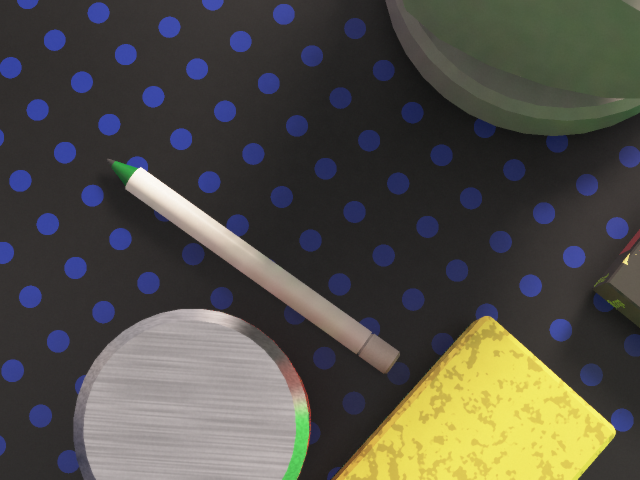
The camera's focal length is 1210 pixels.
**Please report the distance between the lens and the spot at 464,367. Measure in millimetres. Format: JSON**
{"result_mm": 451}

**Which of the two, the pen @ 257,266 or the spot at 304,400, is further from the camera? Format: JSON**
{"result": "pen @ 257,266"}

**Who is nearer to the camera, the spot at 142,251 or the spot at 83,385? Format: JSON**
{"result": "spot at 83,385"}

